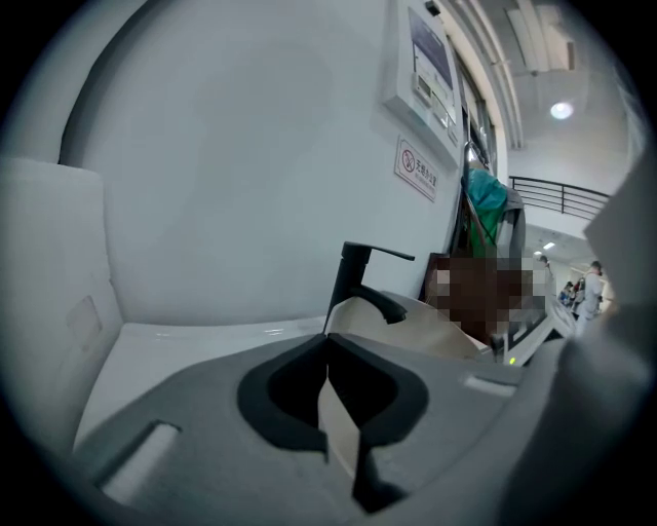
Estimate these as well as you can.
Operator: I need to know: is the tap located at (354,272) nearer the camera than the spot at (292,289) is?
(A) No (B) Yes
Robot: (B)
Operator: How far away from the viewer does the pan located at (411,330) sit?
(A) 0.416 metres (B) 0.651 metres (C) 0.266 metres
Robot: (C)
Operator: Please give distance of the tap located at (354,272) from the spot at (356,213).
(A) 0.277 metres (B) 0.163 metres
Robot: (B)
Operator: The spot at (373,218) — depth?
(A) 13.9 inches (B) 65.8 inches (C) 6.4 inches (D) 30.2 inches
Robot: (A)
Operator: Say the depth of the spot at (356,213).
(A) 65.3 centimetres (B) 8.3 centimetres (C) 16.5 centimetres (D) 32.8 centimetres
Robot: (D)
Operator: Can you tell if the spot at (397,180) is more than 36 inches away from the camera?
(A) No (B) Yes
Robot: (A)
